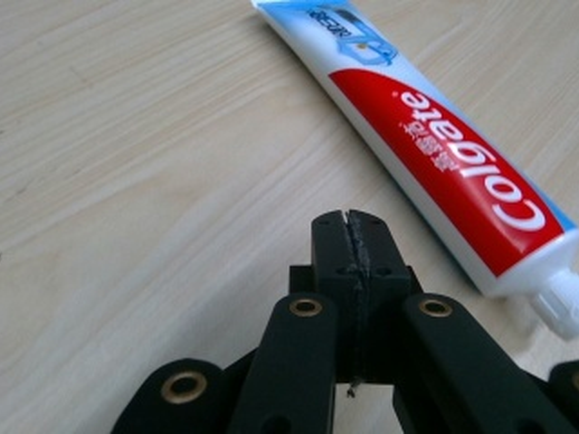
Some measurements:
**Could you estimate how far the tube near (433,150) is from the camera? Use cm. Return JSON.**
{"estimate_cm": 14.1}

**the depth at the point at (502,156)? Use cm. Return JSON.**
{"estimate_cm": 14.1}

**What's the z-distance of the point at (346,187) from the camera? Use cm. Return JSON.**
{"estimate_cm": 16.7}

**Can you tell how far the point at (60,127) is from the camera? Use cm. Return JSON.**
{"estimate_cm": 17.5}

